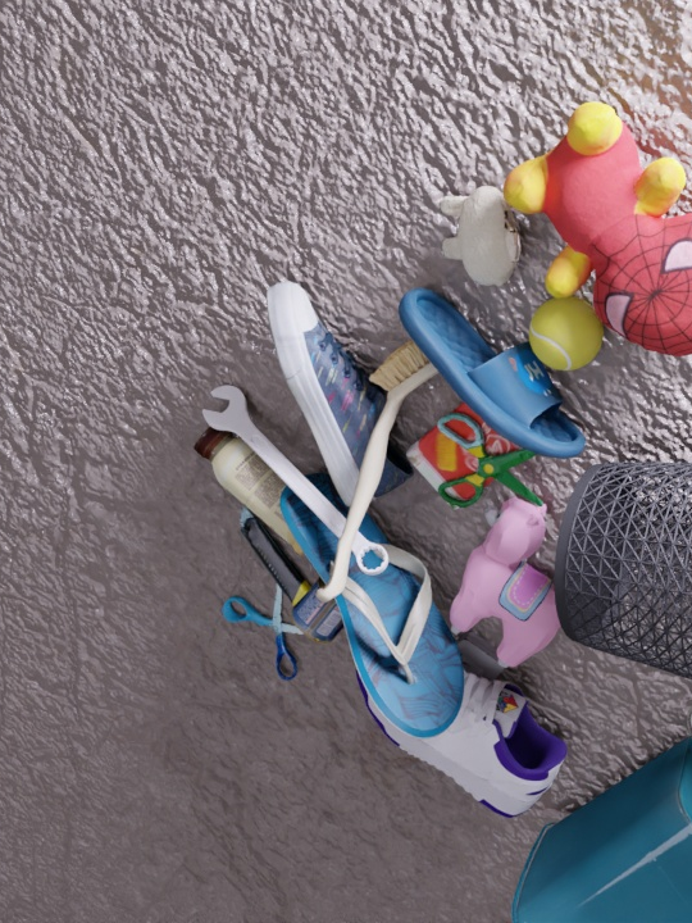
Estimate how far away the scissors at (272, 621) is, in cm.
132.8
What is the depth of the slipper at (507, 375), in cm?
105.1
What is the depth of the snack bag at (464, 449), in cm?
112.7
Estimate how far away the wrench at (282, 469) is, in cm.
116.6
